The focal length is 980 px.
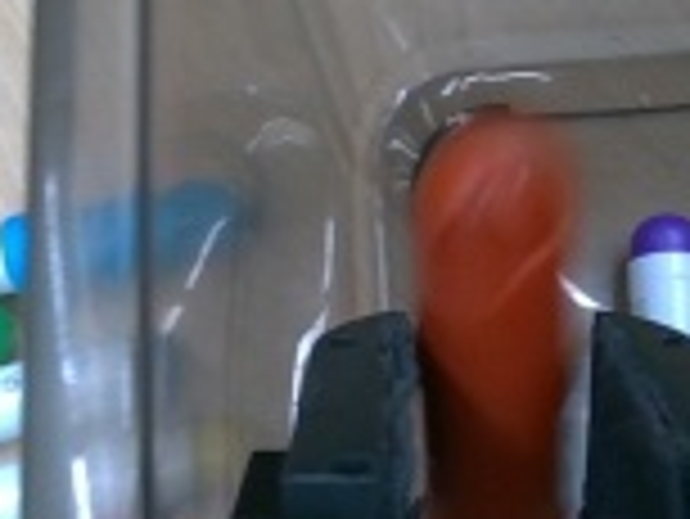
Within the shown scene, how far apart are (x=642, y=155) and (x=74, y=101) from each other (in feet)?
0.510

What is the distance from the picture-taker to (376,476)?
0.073m

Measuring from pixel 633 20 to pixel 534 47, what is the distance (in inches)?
0.92

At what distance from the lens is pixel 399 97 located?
223 millimetres

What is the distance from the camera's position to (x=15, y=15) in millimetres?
240

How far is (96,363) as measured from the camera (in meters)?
0.079

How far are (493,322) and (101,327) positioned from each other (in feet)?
0.134

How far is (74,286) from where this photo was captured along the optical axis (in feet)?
0.265

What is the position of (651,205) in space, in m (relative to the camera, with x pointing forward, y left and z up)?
(0.210, -0.067, 0.012)

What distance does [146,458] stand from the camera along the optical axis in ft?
0.254

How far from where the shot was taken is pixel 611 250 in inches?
8.18

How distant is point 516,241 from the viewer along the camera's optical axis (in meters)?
0.102

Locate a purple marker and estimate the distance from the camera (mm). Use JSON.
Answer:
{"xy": [669, 268], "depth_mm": 188}

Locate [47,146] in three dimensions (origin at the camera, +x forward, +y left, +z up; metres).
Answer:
(0.085, 0.025, 0.009)

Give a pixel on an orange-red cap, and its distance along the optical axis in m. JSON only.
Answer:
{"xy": [498, 345], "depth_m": 0.101}

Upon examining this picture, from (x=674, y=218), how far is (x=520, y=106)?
44 millimetres
